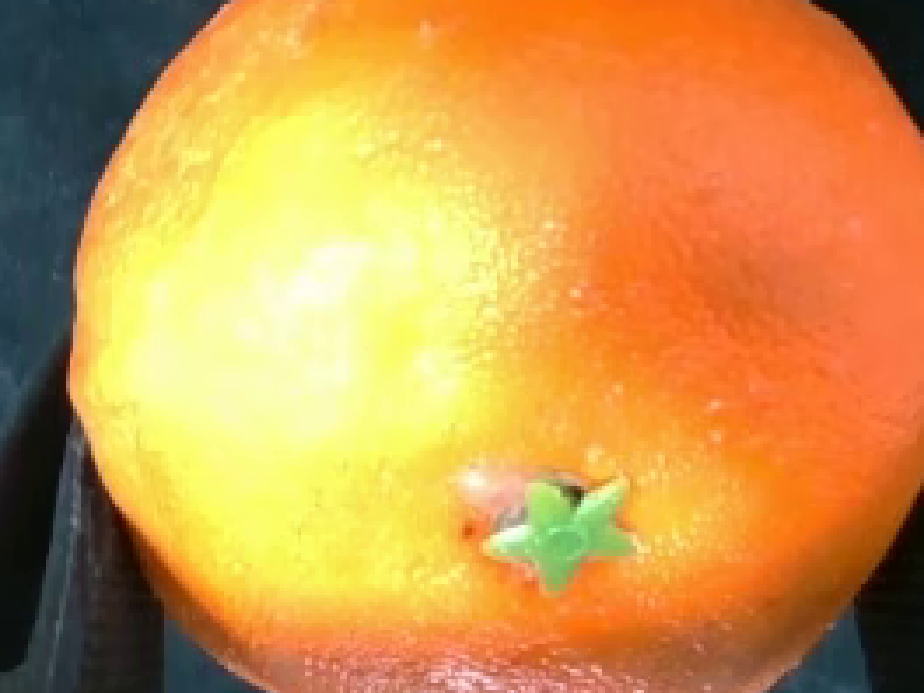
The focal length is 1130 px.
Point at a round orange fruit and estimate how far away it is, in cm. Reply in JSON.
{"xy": [519, 330], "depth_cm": 7.1}
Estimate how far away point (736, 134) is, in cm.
7.3
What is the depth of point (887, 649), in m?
0.096
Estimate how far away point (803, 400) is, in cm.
7.6
